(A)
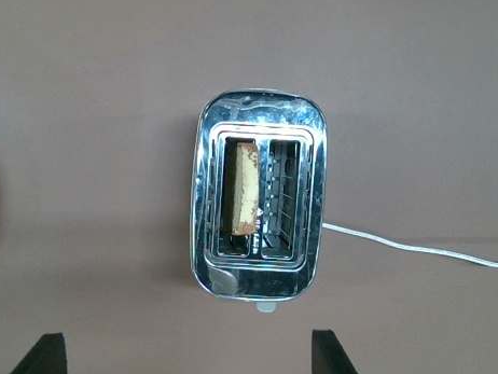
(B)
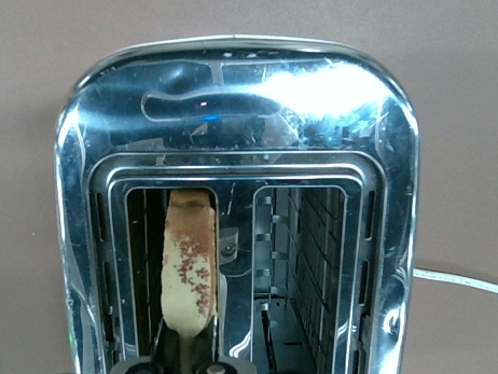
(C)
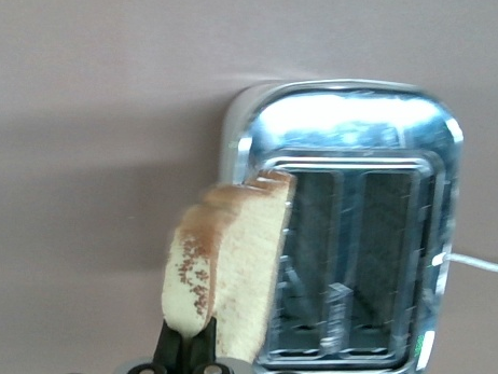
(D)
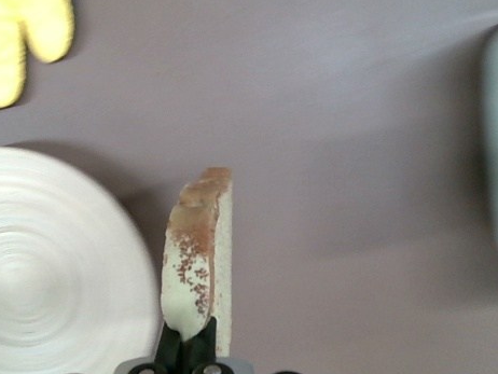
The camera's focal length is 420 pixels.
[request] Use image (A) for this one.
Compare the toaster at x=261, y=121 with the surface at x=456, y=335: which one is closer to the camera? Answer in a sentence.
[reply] Of the toaster at x=261, y=121 and the surface at x=456, y=335, the one in front from the camera's view is the toaster at x=261, y=121.
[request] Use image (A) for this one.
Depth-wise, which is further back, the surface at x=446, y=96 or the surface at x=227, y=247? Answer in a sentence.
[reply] Of the surface at x=446, y=96 and the surface at x=227, y=247, the one farther from the camera is the surface at x=446, y=96.
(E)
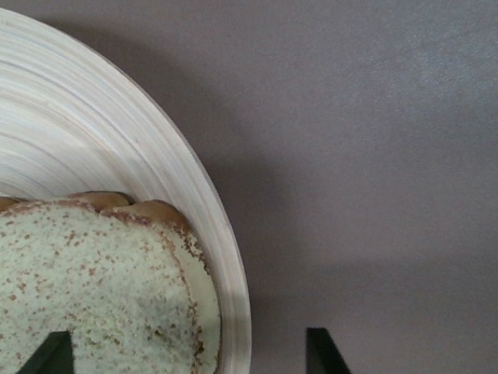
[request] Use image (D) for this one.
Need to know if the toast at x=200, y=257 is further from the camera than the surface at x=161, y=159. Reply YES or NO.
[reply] NO
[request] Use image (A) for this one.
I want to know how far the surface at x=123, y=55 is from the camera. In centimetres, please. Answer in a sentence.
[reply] As far as I can tell, the surface at x=123, y=55 is 63.8 centimeters from the camera.
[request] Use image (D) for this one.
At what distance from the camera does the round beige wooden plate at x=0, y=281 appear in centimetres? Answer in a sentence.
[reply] The image puts the round beige wooden plate at x=0, y=281 at a depth of 41.4 centimeters.
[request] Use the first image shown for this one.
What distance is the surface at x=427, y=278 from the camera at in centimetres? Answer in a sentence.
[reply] The distance from the camera to the surface at x=427, y=278 comes out to 69.8 centimeters.
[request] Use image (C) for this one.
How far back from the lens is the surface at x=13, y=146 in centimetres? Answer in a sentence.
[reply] The z-distance from the camera to the surface at x=13, y=146 is 41.9 centimeters.
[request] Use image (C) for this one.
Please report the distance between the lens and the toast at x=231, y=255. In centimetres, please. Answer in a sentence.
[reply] As far as I can tell, the toast at x=231, y=255 is 17.0 centimeters from the camera.
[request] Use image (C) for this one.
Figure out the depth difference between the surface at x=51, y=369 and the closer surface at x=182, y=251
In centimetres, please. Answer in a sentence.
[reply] The additional distance from the camera to the surface at x=51, y=369, beyond the surface at x=182, y=251, is 33.7 centimeters.
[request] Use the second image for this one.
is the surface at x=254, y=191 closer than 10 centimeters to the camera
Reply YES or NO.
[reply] NO
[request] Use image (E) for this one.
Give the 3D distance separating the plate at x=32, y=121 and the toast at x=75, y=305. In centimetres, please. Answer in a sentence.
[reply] A string stretched from the plate at x=32, y=121 to the toast at x=75, y=305 would measure 8.9 centimeters.
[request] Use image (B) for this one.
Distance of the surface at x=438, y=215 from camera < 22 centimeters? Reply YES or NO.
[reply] NO
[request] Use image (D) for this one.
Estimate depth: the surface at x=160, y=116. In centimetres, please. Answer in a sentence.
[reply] Measured from the camera, the surface at x=160, y=116 is 41.3 centimeters away.
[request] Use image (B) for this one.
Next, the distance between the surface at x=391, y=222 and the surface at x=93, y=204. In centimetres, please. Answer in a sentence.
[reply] The Euclidean distance from the surface at x=391, y=222 to the surface at x=93, y=204 measures 12.3 centimeters.
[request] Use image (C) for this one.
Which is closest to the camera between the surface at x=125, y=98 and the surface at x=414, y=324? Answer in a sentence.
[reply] Comparing the surface at x=125, y=98 and the surface at x=414, y=324, the smaller distance from the camera belongs to the surface at x=414, y=324.
